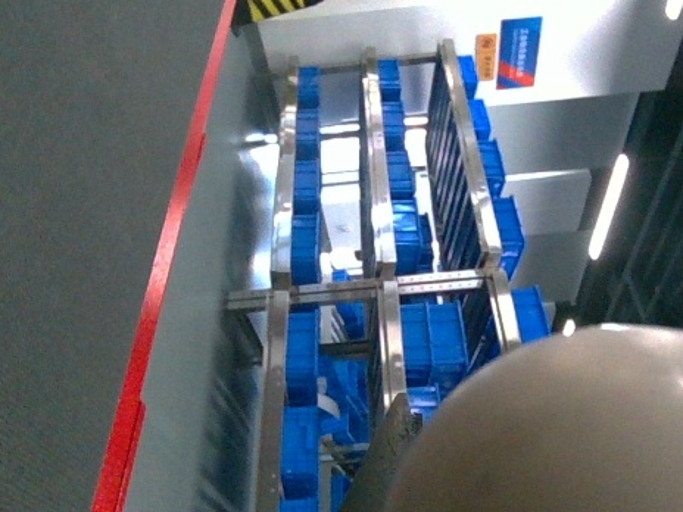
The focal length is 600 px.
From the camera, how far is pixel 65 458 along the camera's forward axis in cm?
30.2

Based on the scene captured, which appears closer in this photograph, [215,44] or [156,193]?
[156,193]

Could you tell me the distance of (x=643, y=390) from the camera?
7.0 centimetres

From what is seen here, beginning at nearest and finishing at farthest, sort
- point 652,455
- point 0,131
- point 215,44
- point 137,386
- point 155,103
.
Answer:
point 652,455 < point 0,131 < point 137,386 < point 155,103 < point 215,44

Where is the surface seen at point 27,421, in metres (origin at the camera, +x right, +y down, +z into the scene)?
(-0.142, 0.076, 0.278)

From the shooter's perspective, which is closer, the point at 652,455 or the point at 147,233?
the point at 652,455

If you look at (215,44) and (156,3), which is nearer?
(156,3)

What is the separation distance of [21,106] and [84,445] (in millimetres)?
174

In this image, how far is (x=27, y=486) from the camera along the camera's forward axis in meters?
0.272

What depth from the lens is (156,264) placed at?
43.3cm

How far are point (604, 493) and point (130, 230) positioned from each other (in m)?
0.374

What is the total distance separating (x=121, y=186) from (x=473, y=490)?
36.5 centimetres

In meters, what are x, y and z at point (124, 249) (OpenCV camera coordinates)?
(-0.136, -0.004, 0.386)

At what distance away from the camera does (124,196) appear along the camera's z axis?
1.297 ft

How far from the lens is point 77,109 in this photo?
0.351 m

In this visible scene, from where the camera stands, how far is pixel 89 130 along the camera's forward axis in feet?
1.187

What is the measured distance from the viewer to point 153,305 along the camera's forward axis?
42.3 centimetres

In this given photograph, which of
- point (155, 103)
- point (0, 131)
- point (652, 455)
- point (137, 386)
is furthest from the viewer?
point (155, 103)

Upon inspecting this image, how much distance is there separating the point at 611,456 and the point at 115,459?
0.334 meters

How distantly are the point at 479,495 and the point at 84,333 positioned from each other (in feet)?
0.999

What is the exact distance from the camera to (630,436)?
2.64 inches

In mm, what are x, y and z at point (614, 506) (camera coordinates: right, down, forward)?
(30, 28, 62)

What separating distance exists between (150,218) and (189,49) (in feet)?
0.680
